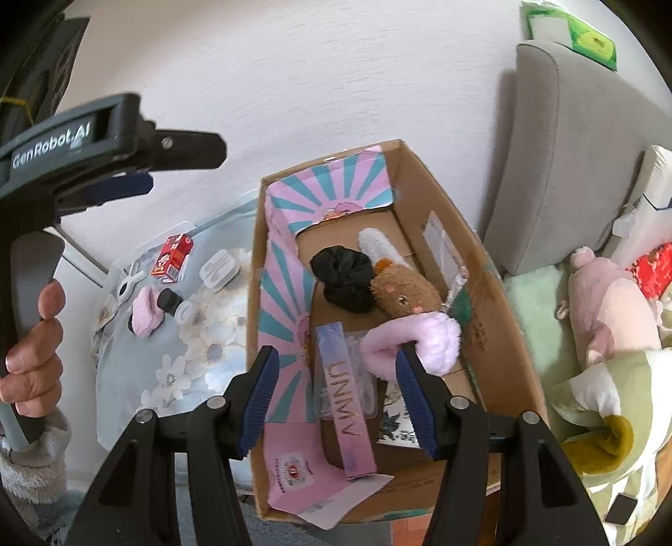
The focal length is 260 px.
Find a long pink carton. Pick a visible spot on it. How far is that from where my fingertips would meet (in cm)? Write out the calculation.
Where the fingertips would meet: pixel (336, 357), depth ≈ 12.9 cm
Long pink carton: pixel (349, 403), depth ≈ 17.9 cm
Forward = object depth - fingertip depth = 17.9 - 12.9 = 5.0 cm
Right of the fingertips ≈ 1.0 cm
Down from the fingertips ≈ 5.1 cm
Total distance = √(forward² + right² + down²) = √(5.0² + 1.0² + 5.1²) = 7.2 cm
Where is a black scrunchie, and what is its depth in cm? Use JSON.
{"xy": [345, 277], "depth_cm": 23.4}
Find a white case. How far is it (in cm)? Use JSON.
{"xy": [219, 269], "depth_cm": 34.2}
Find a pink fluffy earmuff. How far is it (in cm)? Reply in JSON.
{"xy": [424, 336], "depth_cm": 16.4}
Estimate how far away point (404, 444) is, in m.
0.169
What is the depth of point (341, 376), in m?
0.193
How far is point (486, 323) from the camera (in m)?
0.155
